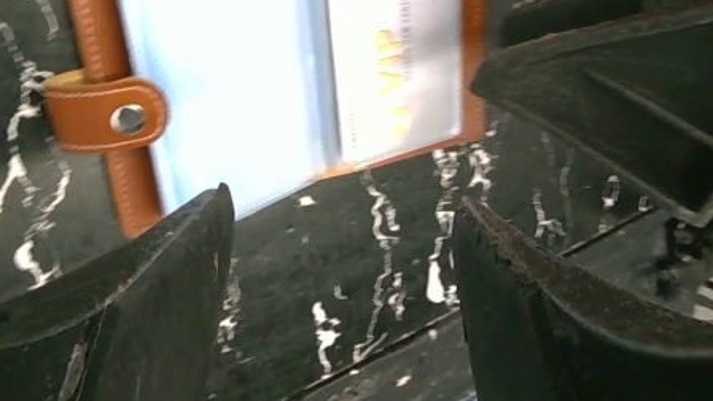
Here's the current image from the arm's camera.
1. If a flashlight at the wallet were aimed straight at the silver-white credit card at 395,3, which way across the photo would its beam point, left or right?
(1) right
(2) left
1
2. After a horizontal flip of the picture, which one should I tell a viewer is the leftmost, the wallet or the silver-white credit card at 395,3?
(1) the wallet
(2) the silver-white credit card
2
